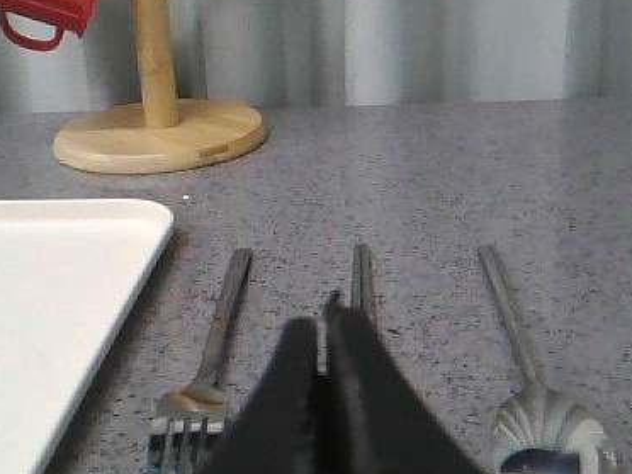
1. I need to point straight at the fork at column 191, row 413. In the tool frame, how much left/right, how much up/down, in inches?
Left 1.7 inches, then down 4.0 inches.
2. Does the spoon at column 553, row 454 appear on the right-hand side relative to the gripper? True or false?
True.
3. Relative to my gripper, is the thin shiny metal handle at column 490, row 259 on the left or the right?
Right.
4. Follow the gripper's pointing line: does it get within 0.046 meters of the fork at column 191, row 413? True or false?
False.
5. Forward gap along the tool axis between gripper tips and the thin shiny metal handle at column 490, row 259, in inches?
10.3 inches.
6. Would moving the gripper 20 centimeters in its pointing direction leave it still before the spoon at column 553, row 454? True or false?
False.
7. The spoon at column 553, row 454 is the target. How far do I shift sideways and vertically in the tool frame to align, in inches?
Right 2.7 inches, then down 4.2 inches.
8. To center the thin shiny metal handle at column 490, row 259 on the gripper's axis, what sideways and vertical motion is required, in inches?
Right 3.2 inches, then down 4.7 inches.
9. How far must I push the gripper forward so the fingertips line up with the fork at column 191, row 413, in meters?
0.121 meters.
